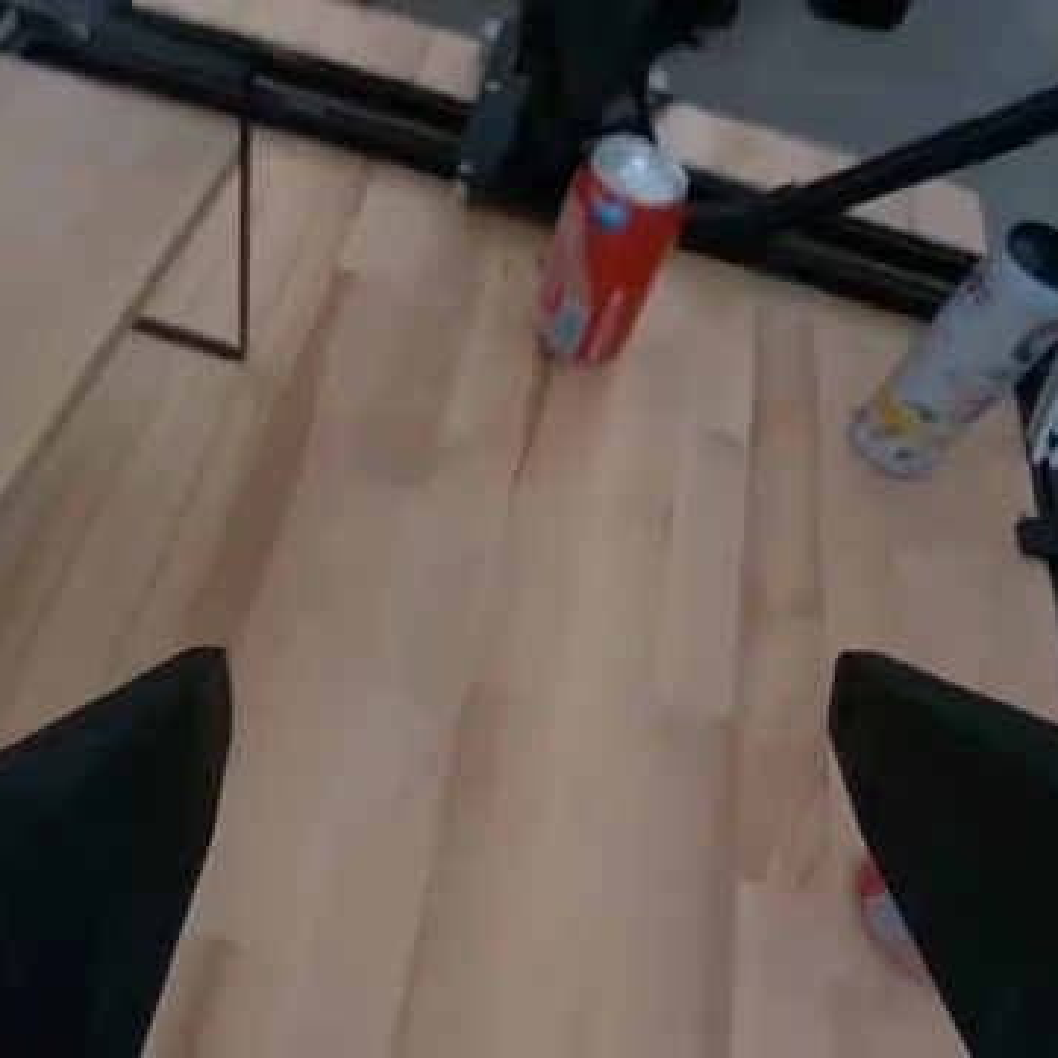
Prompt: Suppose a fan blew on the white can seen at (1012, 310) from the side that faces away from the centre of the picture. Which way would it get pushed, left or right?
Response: Left

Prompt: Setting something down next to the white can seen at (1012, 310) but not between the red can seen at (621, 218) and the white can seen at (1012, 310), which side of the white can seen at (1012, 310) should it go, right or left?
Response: Right

